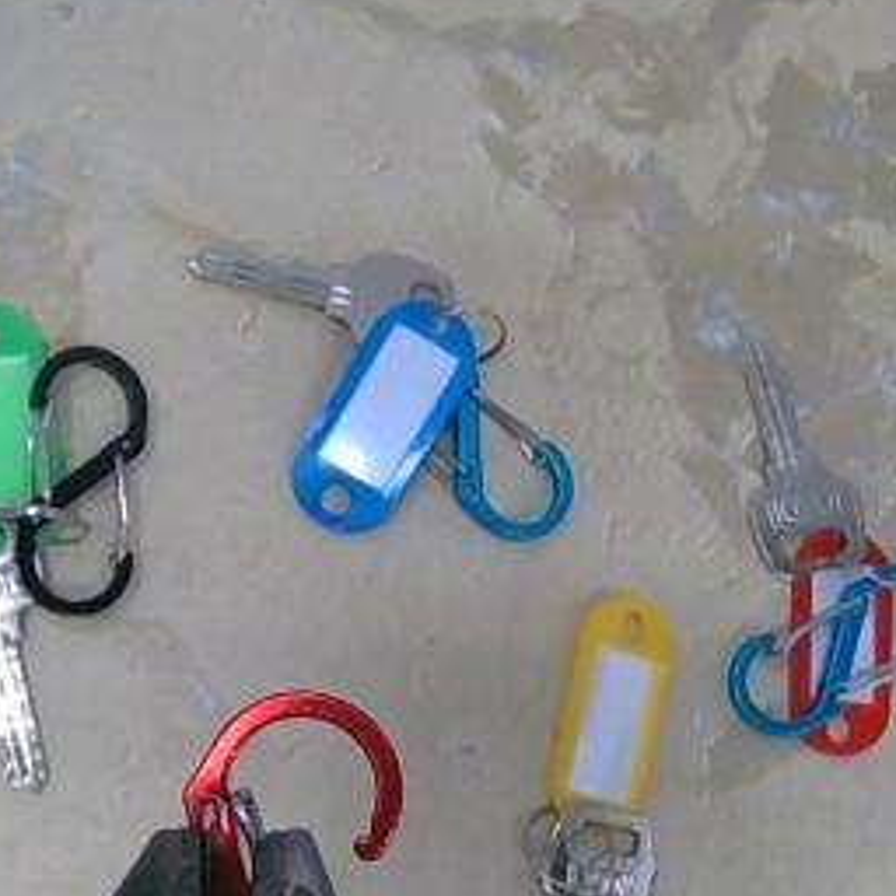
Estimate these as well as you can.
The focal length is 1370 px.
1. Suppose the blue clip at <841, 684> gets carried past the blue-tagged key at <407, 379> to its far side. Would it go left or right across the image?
left
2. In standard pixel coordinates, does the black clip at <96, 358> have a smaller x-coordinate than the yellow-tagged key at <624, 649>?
yes
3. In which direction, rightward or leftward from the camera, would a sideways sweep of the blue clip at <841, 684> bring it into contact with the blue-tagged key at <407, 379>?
leftward
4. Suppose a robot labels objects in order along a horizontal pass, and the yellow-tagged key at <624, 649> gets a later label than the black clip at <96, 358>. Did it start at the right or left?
left
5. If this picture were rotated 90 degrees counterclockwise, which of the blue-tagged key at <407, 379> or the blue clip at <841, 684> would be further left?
the blue-tagged key
